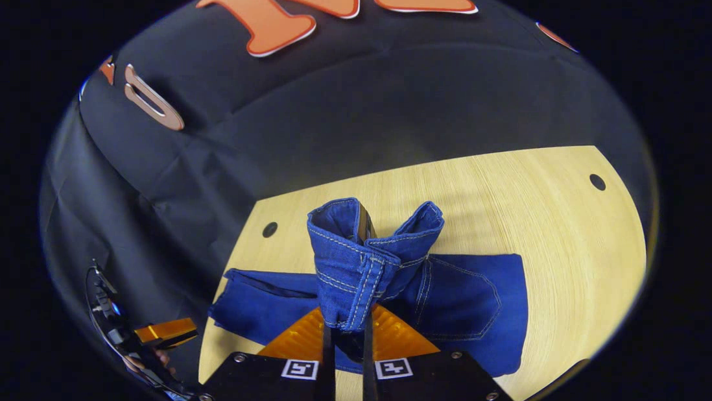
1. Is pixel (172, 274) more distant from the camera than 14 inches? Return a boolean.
true
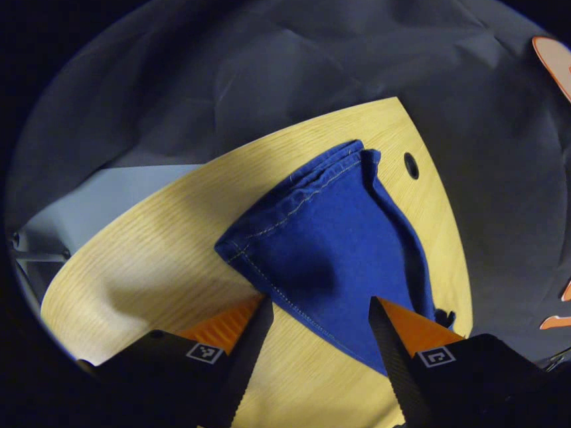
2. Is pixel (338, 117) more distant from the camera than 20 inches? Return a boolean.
false
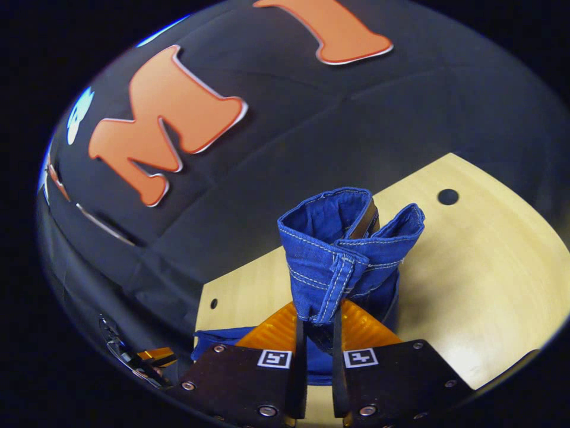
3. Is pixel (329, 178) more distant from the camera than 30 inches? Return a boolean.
false
